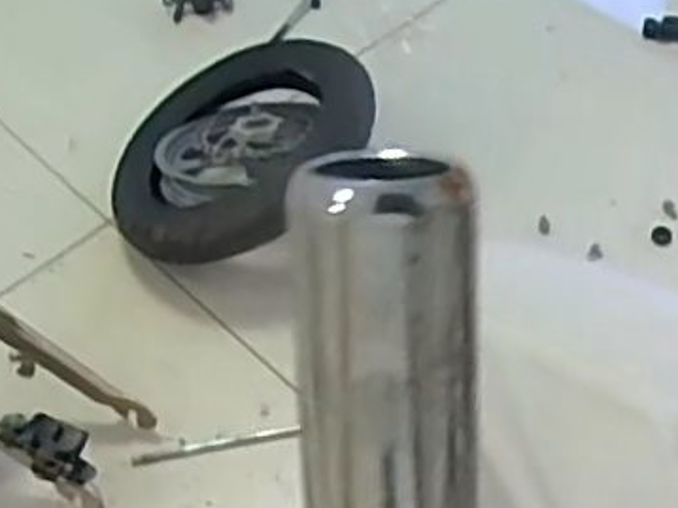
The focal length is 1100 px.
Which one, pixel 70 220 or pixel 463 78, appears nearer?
pixel 70 220

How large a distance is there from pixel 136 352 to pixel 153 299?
0.059m

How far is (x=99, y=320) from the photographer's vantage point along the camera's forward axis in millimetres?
1097

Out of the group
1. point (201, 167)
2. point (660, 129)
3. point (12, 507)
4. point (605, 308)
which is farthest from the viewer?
point (660, 129)

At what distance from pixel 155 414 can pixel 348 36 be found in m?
0.563

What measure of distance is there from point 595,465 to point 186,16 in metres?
1.088

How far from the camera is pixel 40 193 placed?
1.213m

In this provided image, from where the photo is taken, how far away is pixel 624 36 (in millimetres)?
1304

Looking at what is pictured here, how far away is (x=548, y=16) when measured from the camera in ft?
4.245

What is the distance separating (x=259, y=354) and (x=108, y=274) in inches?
7.65

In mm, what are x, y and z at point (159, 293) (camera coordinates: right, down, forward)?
(-179, 40, 1101)

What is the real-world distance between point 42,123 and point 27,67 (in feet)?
0.351

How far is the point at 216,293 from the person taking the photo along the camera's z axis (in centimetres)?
109.0

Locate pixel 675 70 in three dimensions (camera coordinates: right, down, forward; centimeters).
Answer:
(39.4, -21.4, 129.8)

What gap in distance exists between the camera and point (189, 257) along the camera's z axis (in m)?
1.028

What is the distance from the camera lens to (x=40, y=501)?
0.975m

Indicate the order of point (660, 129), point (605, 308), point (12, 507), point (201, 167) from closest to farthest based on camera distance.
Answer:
point (605, 308) → point (12, 507) → point (201, 167) → point (660, 129)

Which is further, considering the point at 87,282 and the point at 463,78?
the point at 463,78

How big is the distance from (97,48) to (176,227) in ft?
1.366

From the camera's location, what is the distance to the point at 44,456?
0.883m

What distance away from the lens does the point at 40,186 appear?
3.992ft

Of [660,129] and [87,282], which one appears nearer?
[87,282]

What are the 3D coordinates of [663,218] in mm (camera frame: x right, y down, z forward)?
(328, -36, 1113)
